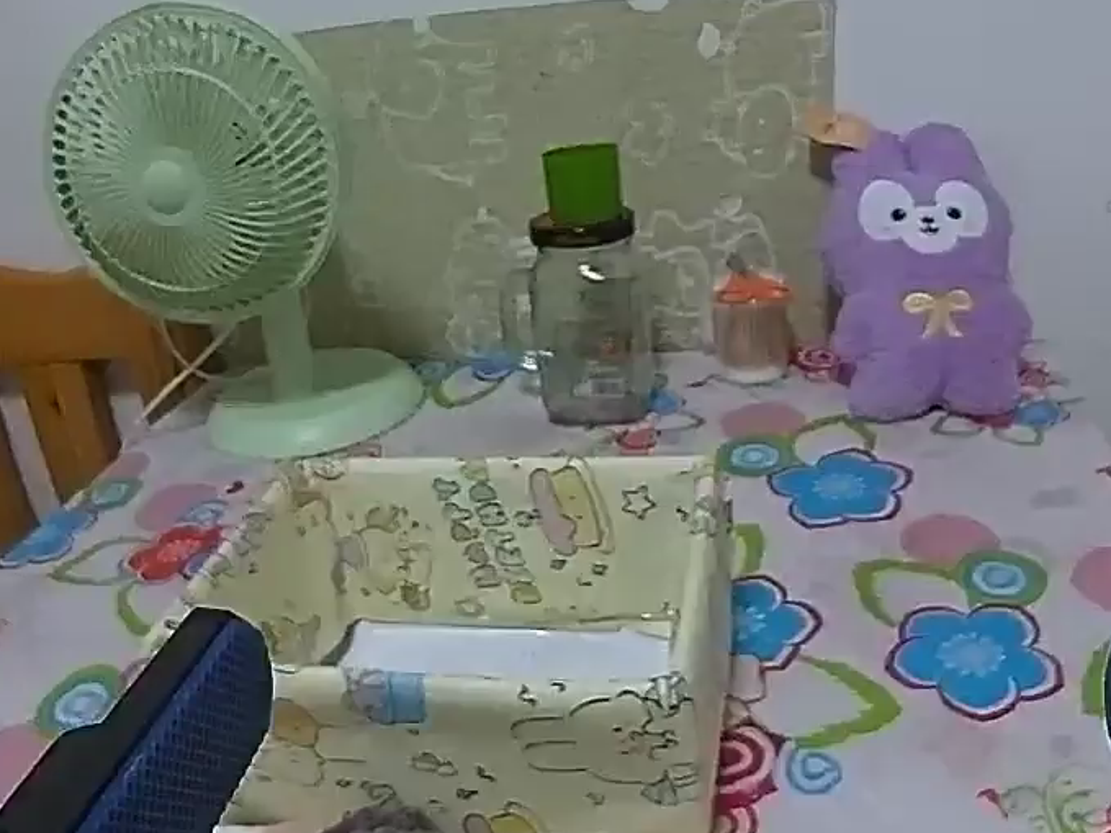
**Question:** Would 'it's to the left of the green fan near (188,123)' be a correct hint for locating the purple plush bunny near (917,234) in this photo?
**Answer:** no

**Question:** If an outpainting tool extended the scene outward past the green fan near (188,123), away from the purple plush bunny near (917,234), which border would grow, right or left?
**Answer:** left

